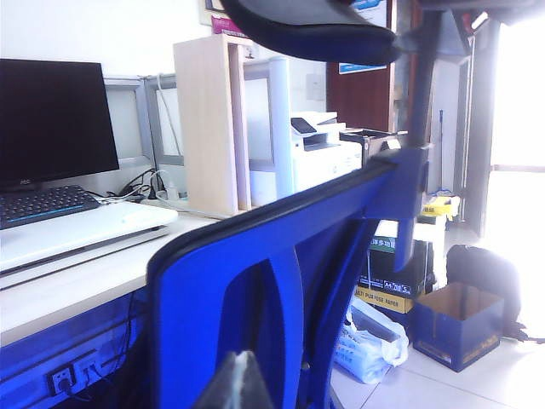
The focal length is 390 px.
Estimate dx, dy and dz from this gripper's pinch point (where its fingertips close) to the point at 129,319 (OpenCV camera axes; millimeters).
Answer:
(-519, 363, 1266)

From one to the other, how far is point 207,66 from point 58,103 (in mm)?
412

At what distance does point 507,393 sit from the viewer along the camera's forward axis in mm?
1334

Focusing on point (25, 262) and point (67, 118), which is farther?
point (67, 118)

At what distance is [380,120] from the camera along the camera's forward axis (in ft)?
6.974

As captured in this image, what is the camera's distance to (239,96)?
0.970 m

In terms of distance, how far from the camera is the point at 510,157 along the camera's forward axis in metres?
2.445

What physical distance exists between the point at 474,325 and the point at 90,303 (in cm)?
135.0

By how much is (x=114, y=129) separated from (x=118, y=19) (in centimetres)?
34.3

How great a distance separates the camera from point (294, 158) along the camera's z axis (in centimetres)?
105.4

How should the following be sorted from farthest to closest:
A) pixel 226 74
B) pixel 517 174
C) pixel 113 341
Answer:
pixel 517 174 > pixel 113 341 > pixel 226 74

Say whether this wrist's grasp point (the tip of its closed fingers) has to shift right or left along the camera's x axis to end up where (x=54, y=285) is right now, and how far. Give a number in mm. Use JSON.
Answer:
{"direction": "left", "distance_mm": 403}

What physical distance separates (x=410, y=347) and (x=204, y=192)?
109.0 cm

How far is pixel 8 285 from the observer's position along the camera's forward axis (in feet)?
2.318

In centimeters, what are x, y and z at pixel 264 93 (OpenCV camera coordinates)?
(-4.0, -29.1, 100.3)

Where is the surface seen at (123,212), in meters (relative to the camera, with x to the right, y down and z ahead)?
(-0.405, 0.018, 1.008)

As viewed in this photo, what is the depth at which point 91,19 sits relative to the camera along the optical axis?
1164 millimetres

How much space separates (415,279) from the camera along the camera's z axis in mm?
1503

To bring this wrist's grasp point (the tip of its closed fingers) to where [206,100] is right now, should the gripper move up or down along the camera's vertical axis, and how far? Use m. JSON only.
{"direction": "up", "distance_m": 0.307}

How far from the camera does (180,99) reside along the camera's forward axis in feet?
3.466

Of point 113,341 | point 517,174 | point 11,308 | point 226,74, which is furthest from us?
point 517,174

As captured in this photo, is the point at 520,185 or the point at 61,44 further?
the point at 520,185

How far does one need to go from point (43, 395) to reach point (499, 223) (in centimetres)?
260.1

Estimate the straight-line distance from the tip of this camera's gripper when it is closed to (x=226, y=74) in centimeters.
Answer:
93.1

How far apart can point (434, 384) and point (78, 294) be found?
4.087 ft

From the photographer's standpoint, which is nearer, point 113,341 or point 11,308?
point 11,308

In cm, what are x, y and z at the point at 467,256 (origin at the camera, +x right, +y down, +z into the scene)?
(80.1, 21.9, 165.4)
